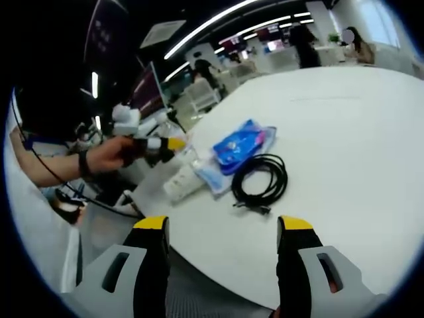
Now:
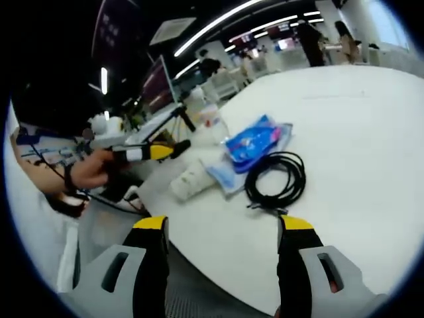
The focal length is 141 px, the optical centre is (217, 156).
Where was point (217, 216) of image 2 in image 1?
[207, 215]
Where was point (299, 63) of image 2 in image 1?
[288, 65]
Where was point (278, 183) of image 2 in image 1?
[262, 183]
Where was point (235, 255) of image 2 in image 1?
[224, 250]
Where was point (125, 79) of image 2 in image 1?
[115, 82]
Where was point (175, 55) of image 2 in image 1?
[165, 58]
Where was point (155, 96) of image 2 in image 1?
[145, 102]
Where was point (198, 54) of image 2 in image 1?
[188, 57]
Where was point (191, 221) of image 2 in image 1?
[184, 221]
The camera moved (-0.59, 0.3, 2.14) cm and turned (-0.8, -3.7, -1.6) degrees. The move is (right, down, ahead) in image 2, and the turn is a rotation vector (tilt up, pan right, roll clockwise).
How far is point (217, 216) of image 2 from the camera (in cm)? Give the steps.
In image 1: (207, 215)
Lens distortion: too large to triangulate
Depth ~ 22.7 cm
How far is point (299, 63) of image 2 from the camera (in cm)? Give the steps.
In image 1: (288, 65)
Lens distortion: too large to triangulate
Depth ~ 180.8 cm
